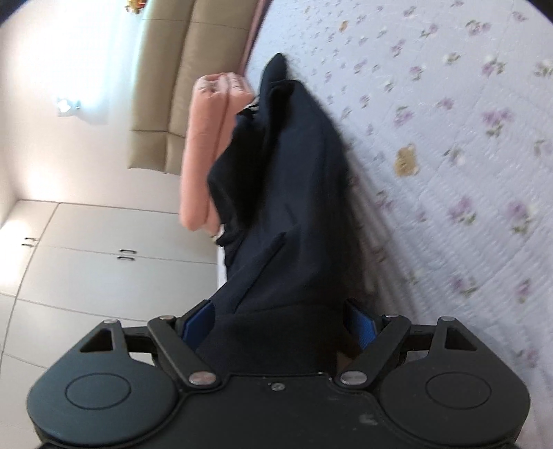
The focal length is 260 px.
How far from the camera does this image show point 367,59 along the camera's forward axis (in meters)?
0.20

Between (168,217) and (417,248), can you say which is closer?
(417,248)

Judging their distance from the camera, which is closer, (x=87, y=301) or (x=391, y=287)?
(x=391, y=287)

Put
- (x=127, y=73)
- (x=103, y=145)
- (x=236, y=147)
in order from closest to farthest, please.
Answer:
1. (x=236, y=147)
2. (x=127, y=73)
3. (x=103, y=145)

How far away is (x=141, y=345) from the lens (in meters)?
0.08

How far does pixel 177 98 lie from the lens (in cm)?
117.3

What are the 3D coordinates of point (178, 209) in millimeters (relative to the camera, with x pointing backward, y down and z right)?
(-2036, -272, -838)

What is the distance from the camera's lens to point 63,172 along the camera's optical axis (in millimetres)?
1473

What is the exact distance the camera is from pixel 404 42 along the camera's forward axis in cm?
15.2

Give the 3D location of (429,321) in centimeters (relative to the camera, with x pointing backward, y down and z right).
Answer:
(-12.8, 4.7, 8.8)

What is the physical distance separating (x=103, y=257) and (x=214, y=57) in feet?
4.82

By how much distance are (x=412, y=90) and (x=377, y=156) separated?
0.06m

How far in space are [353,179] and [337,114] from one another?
9.0 cm

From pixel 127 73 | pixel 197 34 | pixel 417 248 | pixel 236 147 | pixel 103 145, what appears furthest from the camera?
pixel 103 145

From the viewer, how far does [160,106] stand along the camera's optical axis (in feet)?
3.91

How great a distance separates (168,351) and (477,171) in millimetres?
160

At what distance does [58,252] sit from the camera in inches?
54.53

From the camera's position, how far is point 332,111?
26.4 centimetres

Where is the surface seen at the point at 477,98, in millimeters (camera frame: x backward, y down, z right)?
(-98, -82, 115)

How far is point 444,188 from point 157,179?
2.00m

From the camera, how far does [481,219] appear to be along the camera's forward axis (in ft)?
0.34

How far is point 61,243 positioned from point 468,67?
2217 millimetres

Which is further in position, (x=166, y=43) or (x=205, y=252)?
(x=205, y=252)
